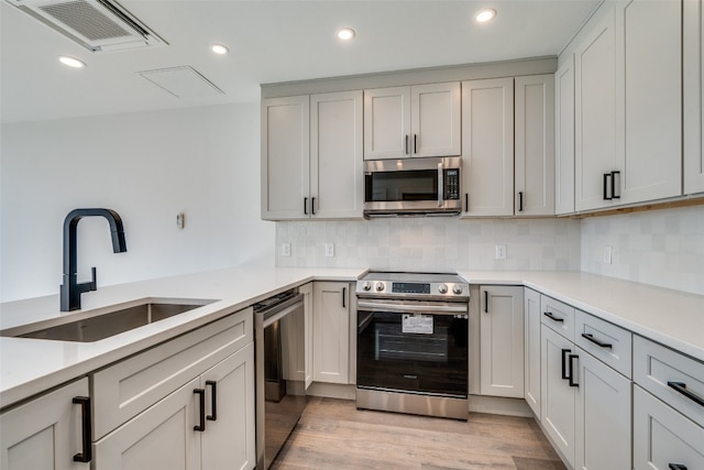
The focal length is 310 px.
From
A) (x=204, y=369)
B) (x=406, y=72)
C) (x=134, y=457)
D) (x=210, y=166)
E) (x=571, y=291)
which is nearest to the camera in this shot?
(x=134, y=457)

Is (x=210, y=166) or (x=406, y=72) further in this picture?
(x=210, y=166)

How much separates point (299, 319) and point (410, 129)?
5.25 ft

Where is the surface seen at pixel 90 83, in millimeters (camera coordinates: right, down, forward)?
(-2132, -1239, 2518)

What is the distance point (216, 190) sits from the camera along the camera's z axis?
118 inches

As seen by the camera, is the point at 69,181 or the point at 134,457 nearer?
the point at 134,457

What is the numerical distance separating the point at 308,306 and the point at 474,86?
6.58 feet

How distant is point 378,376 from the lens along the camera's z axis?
7.04ft

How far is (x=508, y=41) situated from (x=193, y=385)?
8.29 ft

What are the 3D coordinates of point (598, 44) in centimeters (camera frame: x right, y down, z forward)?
(132, -102, 165)

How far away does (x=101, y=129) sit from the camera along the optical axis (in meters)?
3.18

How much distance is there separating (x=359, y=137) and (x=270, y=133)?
759 millimetres

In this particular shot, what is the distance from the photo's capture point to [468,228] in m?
2.57

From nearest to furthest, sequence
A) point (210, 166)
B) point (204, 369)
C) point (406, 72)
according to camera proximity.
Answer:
point (204, 369), point (406, 72), point (210, 166)

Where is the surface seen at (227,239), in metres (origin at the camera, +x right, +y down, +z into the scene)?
(-1.21, 0.04, 2.98)

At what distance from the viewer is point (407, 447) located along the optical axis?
1.78 metres

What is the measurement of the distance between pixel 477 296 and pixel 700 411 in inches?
51.7

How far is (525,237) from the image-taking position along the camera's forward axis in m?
2.49

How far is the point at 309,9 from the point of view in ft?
5.50

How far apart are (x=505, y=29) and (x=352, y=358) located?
92.6 inches

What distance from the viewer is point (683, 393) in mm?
797

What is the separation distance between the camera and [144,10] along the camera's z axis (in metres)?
1.68

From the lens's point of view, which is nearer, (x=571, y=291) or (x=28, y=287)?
(x=571, y=291)
